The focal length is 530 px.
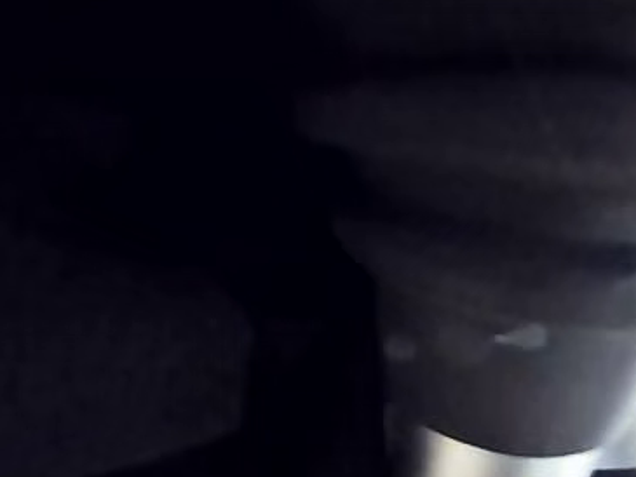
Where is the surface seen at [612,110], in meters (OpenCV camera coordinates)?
(0.046, -0.020, 0.089)

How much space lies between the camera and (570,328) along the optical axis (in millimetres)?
79

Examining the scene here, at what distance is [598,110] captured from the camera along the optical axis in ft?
0.302

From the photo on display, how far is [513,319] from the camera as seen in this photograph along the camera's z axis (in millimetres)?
82

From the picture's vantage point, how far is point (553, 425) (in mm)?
88

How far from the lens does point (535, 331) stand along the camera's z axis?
0.264 feet

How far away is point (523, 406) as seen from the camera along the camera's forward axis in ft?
0.285

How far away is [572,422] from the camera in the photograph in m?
0.088

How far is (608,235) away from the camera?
0.077 metres

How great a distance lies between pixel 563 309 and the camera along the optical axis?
0.078 m
